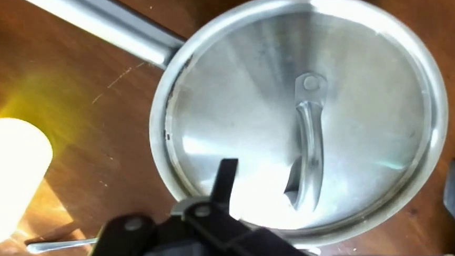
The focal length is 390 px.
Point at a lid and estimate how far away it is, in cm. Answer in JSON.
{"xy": [293, 37], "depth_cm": 21.7}
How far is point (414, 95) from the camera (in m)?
0.24
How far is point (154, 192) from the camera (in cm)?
38.0
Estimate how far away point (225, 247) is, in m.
0.09
